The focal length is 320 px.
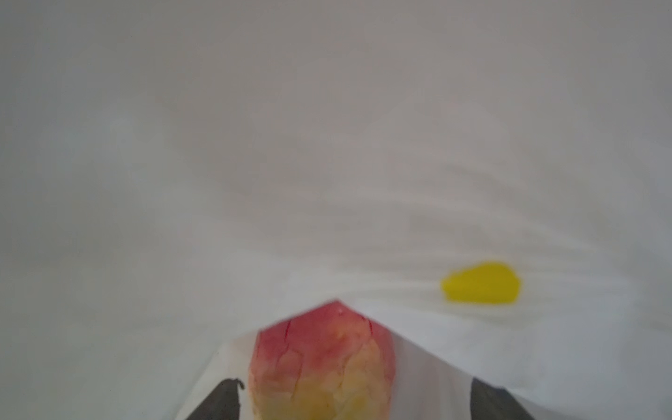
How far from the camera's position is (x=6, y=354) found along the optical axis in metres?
0.181

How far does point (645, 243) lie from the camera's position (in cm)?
15.4

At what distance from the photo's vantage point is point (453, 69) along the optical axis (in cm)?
21.0

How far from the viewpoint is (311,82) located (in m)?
0.217

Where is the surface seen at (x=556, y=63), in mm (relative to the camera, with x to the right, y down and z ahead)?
(134, -83, 200)

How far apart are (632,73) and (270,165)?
218 millimetres

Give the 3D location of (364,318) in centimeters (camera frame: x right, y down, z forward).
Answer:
(1.2, 4.4, 13.7)

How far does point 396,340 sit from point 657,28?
0.753ft

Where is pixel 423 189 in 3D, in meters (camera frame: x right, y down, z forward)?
(0.047, -0.011, 0.174)

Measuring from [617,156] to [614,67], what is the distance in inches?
2.26

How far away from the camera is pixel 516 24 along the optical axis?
21.0cm

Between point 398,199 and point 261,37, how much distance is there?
149 millimetres

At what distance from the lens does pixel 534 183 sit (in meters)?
0.172

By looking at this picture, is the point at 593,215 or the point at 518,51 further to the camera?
the point at 518,51

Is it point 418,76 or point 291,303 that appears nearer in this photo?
point 291,303

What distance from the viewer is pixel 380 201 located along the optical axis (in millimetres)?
176

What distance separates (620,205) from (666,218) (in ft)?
0.059

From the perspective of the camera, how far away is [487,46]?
21.1 centimetres

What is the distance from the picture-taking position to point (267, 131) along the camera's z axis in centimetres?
21.0

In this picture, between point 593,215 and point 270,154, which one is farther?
point 270,154

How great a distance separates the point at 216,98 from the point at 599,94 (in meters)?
0.237
